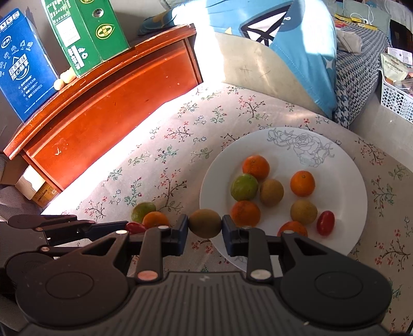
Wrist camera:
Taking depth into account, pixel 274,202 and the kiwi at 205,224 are 10.0 centimeters apart.
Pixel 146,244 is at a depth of 7.7 centimeters.
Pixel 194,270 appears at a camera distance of 18.8 centimeters.
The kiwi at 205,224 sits 12.6 centimeters from the camera.
